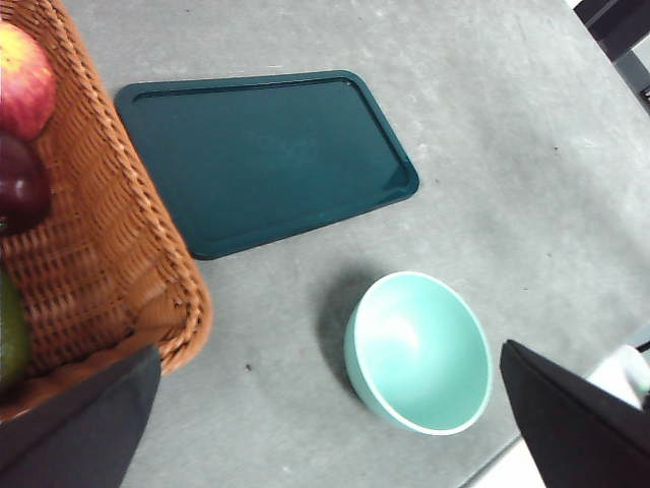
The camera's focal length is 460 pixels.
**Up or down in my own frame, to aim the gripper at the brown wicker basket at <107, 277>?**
down

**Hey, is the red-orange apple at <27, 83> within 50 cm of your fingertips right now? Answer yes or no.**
yes

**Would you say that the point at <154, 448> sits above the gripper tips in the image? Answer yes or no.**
no

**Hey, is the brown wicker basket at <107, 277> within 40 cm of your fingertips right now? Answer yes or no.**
yes

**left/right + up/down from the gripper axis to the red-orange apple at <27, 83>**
left by 18.3 cm, up by 6.4 cm

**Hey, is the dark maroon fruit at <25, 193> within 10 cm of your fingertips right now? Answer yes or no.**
no

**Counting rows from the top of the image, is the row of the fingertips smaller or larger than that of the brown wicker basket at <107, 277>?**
larger

